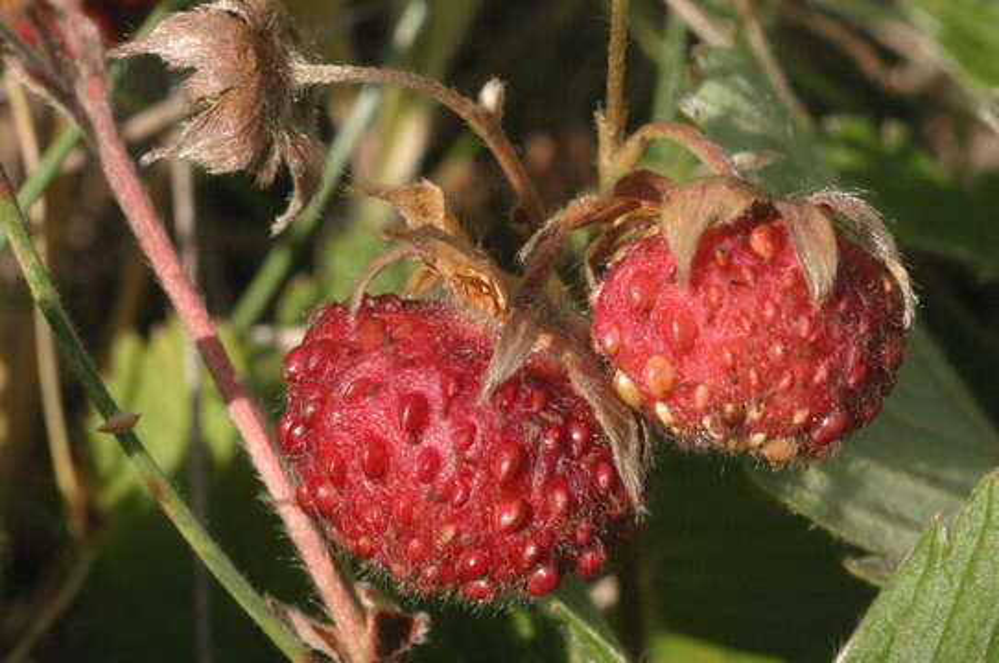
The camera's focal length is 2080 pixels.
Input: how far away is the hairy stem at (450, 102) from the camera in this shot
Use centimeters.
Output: 7.5
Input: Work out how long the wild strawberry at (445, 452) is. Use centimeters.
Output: 1.3
